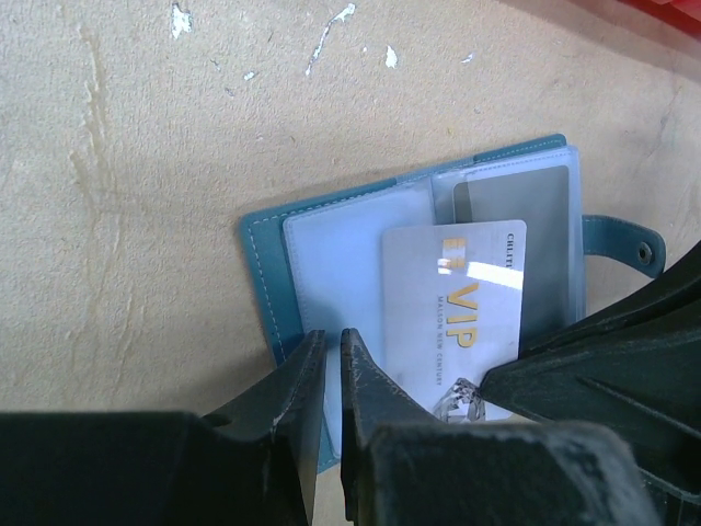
For my depth test, please say which of pixel <87, 183> and pixel <662, 347> is the farther object.
pixel <662, 347>
For my depth test, please say which of pixel <202, 342> and pixel <632, 105> is the farther object.
pixel <632, 105>
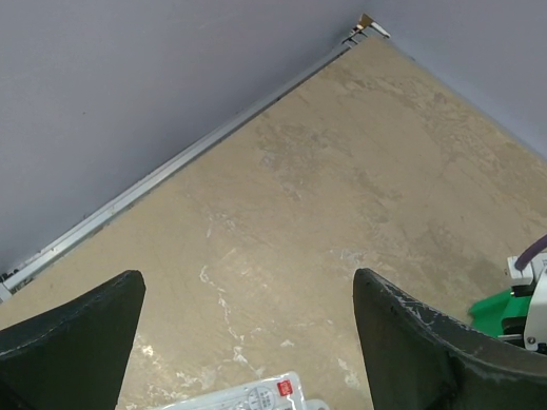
For my depth test, please say which of pixel <3, 124> and pixel <331, 257> is the farther object.
pixel <331, 257>
For my depth test, please say which of pixel <482, 95> and pixel <120, 246> is the farther object.
pixel <482, 95>
